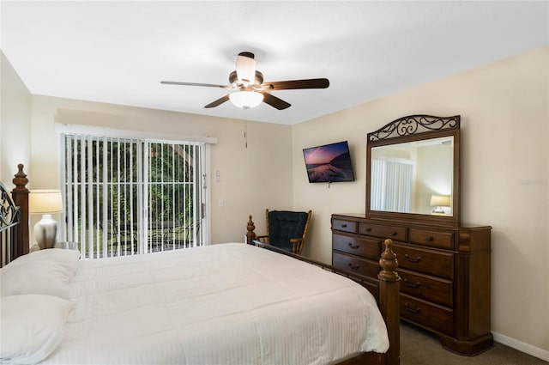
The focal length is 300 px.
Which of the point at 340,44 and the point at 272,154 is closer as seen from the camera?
the point at 340,44

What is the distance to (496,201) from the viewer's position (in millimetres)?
2654

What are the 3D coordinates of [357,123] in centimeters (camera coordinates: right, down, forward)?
(111, -79, 404)

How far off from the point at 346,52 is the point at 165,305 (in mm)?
2220

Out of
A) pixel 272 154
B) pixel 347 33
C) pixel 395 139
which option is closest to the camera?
pixel 347 33

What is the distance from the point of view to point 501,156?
2.62m

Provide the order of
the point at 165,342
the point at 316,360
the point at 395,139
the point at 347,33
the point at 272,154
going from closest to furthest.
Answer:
the point at 165,342
the point at 316,360
the point at 347,33
the point at 395,139
the point at 272,154

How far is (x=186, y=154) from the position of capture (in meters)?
4.35

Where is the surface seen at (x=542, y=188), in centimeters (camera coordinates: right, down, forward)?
(211, 5, 238)

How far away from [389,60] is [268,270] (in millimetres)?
2017

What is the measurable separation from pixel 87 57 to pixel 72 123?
4.78 ft

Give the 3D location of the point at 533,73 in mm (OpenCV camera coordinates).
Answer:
(2086, -876, 2430)

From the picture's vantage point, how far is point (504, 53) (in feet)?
8.17

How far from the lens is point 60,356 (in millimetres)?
1133

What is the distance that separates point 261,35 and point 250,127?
2.71 meters

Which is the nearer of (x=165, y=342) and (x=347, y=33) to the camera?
(x=165, y=342)

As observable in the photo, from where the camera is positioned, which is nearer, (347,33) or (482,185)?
(347,33)

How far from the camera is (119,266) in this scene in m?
2.37

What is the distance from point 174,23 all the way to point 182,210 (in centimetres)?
280

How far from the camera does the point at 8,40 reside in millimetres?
2191

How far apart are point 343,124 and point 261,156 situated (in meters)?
1.42

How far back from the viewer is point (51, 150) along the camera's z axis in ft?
11.4

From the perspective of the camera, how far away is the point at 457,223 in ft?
8.82
